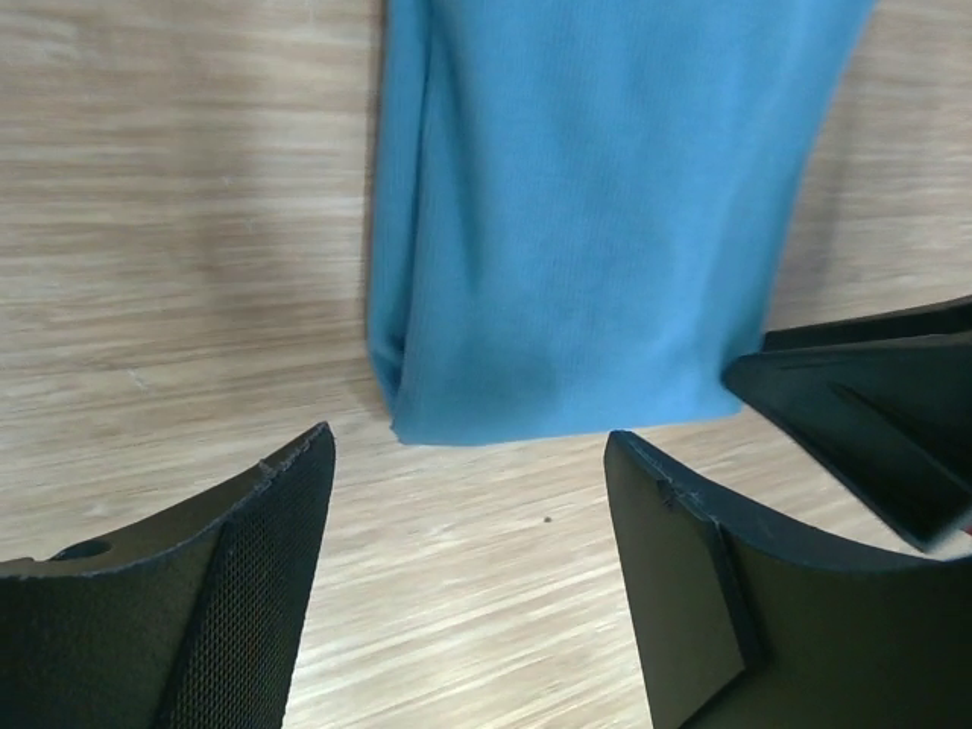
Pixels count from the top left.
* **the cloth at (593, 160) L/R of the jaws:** right
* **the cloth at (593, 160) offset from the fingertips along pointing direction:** 6.7 centimetres
